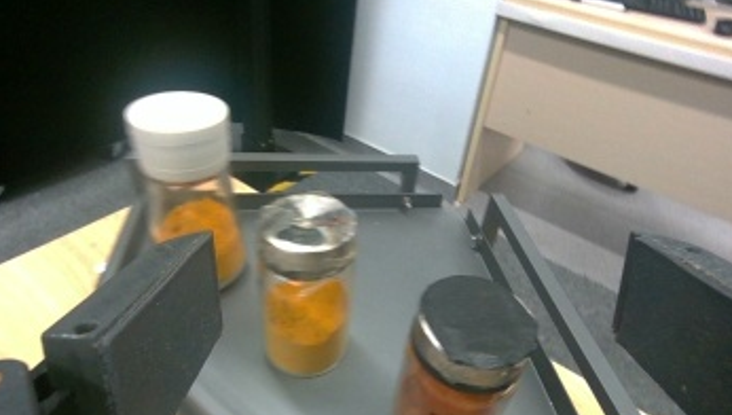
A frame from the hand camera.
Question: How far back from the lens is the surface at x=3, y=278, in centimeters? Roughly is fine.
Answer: Somewhere near 51 centimeters.

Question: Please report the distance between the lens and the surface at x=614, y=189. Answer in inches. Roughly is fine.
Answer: Close to 88 inches.

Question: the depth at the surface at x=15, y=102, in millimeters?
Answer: The depth is 1575 millimeters.

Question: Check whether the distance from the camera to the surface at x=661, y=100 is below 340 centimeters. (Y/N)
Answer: Y

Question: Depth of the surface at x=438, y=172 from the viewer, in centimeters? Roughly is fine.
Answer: The surface at x=438, y=172 sits about 211 centimeters away.

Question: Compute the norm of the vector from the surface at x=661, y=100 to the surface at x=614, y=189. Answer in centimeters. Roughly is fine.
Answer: It's about 94 centimeters.

